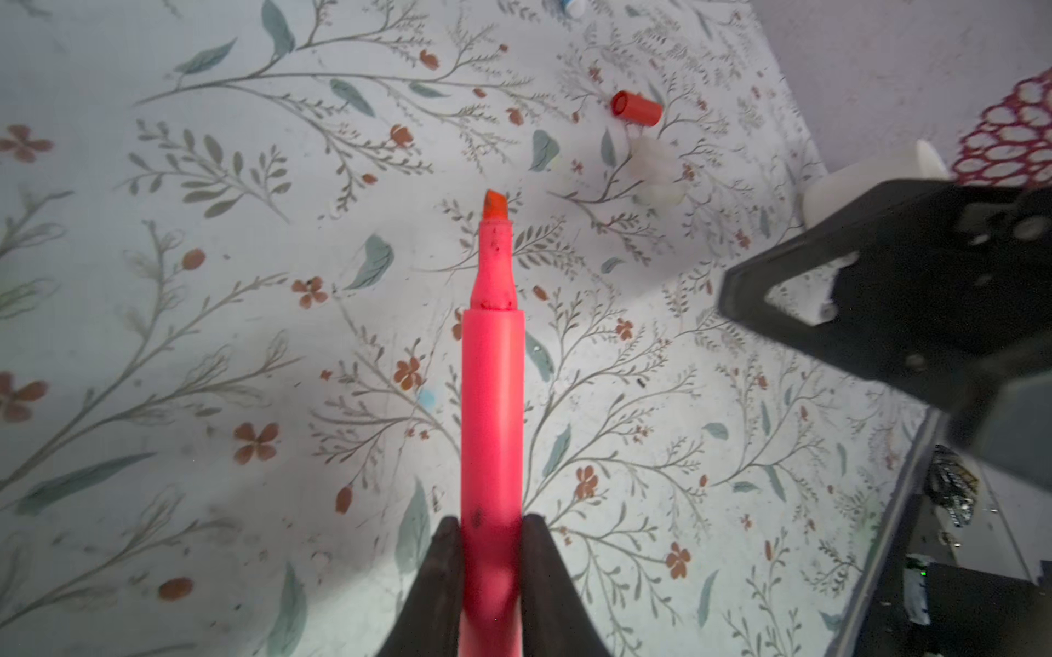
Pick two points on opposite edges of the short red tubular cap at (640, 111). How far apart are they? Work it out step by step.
Actual size ≈ 4.1 cm
Endpoints: (611, 99), (660, 119)
Size in the image = √((660 - 611)² + (119 - 99)²) = 53 px
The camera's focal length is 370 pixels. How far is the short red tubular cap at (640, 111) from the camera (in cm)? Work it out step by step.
Distance = focal length · actual size / size in the image = 370 · 4.1 / 53 = 28.6 cm
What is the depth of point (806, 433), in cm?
29.6
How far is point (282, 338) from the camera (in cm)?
13.9
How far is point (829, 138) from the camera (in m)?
0.49
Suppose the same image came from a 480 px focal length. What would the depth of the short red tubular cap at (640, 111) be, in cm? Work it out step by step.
Distance = focal length · actual size / size in the image = 480 · 4.1 / 53 = 37.1 cm
